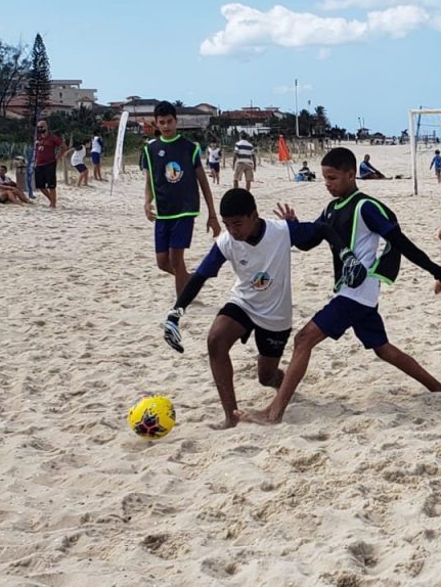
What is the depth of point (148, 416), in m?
4.457
